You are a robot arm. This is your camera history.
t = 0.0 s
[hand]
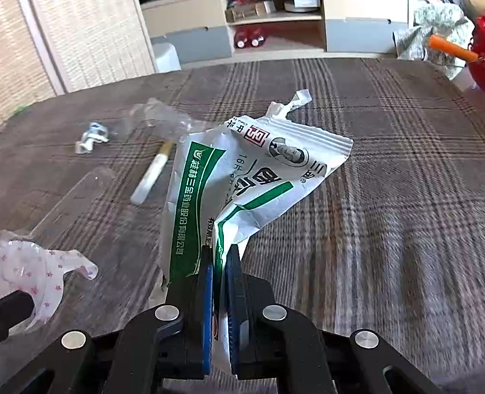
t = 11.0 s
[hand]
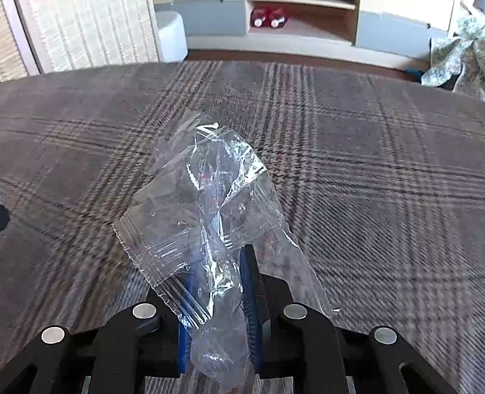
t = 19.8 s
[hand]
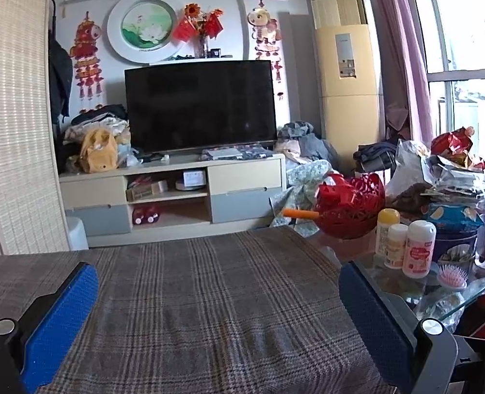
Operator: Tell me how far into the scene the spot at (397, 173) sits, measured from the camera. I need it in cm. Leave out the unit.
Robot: 79.8
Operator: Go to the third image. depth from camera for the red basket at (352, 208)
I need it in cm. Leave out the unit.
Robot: 64.8
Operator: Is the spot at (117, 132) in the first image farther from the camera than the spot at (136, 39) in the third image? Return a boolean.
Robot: false
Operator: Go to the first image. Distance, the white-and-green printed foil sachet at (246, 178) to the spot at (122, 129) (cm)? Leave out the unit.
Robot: 36.4
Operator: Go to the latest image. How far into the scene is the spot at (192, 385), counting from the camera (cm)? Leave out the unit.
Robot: 30.8
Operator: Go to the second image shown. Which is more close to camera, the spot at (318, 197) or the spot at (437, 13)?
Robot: spot at (318, 197)
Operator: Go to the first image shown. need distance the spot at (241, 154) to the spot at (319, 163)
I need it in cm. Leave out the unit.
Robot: 3.0
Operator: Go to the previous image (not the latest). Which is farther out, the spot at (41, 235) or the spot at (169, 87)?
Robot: spot at (169, 87)
